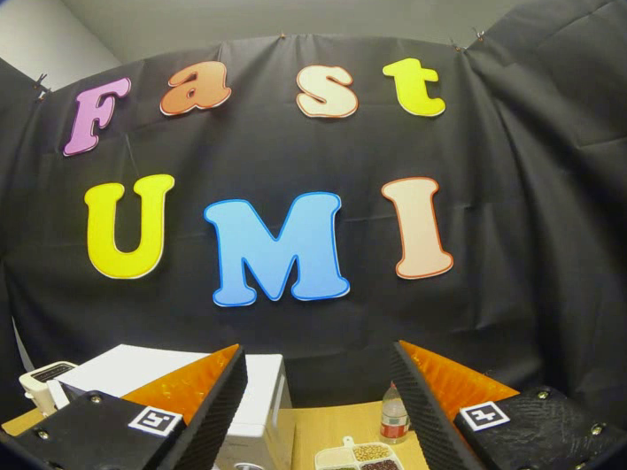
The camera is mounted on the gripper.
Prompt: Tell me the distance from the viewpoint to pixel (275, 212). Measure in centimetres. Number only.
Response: 72.2

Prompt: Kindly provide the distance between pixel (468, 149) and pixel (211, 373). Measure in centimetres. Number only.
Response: 91.2

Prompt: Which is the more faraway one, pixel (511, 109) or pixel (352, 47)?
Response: pixel (352, 47)

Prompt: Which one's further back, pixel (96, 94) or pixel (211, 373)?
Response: pixel (96, 94)

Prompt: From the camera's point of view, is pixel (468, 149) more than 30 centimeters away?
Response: Yes

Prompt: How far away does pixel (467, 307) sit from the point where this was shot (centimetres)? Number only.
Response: 69.5

